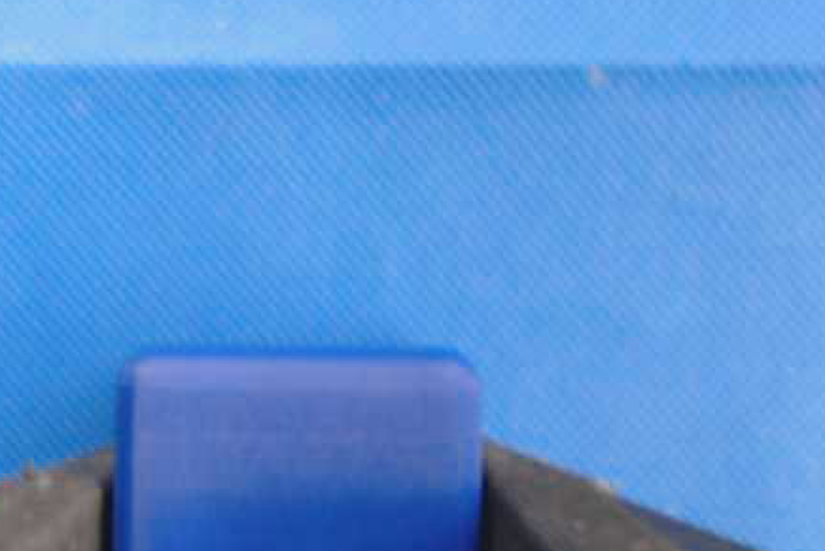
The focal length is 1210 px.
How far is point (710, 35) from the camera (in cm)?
16.9
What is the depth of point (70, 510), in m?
0.13
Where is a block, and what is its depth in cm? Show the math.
Pixel: (296, 493)
Edge pixels: (114, 519), (477, 519)
Size in pixels = 477 - 114 = 363 px
True size: about 4.0 cm
Distance from the camera = focal length * true size / size in pixels = 1210 * 4.0 / 363 = 13.3 cm
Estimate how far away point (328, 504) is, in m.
0.13
